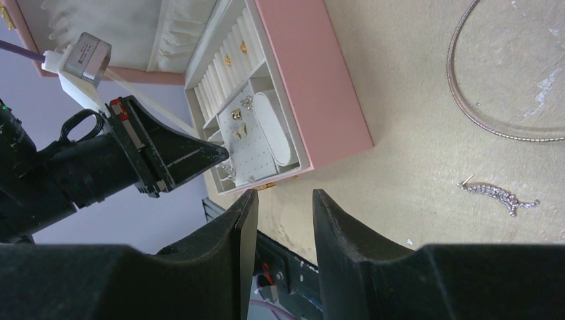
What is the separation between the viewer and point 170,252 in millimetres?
66

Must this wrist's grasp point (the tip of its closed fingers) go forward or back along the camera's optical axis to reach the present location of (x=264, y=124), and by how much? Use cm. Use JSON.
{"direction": "forward", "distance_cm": 11.6}

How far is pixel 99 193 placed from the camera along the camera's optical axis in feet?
0.856

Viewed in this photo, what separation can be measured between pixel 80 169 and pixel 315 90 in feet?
0.703

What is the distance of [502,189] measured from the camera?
0.648ft

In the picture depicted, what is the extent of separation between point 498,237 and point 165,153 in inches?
11.79

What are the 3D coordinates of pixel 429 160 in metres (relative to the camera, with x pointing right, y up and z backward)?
(0.116, 0.004, -0.236)

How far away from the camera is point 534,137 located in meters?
0.176

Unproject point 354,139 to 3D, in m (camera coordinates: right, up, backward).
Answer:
(0.061, 0.023, -0.265)

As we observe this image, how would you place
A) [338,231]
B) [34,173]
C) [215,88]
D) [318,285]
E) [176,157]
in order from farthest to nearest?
[318,285] > [215,88] > [176,157] > [34,173] > [338,231]

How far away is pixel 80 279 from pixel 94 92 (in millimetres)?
280

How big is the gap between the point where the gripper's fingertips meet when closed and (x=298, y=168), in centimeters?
9.5

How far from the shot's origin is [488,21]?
0.588ft

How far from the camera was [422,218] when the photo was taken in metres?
0.255

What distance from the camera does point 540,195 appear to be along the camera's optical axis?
0.181 meters

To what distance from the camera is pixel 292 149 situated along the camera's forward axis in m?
0.242

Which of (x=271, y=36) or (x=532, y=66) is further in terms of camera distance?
(x=271, y=36)

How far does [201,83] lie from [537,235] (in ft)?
1.298

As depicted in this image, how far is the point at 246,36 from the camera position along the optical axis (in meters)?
0.282

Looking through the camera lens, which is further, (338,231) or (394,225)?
(394,225)

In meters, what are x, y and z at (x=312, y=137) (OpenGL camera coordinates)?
(0.020, 0.022, -0.239)

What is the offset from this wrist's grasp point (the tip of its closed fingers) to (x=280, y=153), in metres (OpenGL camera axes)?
(-0.005, 0.026, -0.106)

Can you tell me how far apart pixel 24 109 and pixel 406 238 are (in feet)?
2.299

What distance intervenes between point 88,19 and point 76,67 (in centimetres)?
6.7

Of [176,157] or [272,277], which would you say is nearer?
[176,157]

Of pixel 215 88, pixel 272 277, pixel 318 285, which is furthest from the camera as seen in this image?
pixel 272 277

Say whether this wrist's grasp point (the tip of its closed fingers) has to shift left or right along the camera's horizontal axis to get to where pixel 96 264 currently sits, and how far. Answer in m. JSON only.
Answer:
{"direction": "left", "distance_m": 0.020}
